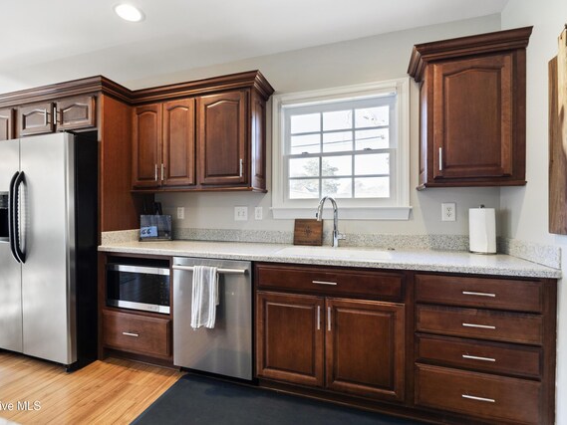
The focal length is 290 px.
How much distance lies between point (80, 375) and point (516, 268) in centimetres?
287

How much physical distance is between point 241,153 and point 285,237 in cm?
80

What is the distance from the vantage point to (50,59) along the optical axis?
274cm

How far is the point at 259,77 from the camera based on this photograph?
232 centimetres

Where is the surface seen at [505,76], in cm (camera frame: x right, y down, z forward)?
(133, -82, 183)

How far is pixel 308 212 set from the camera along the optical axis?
8.26ft

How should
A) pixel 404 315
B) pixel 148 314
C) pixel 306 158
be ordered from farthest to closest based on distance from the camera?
1. pixel 306 158
2. pixel 148 314
3. pixel 404 315

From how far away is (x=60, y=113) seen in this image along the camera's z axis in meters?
2.43

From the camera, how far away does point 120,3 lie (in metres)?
1.97

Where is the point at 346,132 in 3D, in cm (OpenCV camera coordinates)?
(53, -67, 251)

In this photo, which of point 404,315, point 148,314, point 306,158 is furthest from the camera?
point 306,158

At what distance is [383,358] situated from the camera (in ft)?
5.64

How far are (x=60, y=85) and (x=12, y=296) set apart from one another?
1759mm

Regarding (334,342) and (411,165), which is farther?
(411,165)

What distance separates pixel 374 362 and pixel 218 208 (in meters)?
1.78

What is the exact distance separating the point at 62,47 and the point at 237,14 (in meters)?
1.68

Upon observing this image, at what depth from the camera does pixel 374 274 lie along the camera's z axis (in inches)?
67.8

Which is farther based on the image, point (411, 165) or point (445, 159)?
point (411, 165)

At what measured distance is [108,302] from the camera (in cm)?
231

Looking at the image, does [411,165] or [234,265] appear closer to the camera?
[234,265]

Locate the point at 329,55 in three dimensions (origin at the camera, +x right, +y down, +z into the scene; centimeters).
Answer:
(38, -133, 250)

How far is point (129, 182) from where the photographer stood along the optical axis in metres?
2.59

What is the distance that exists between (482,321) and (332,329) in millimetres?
783
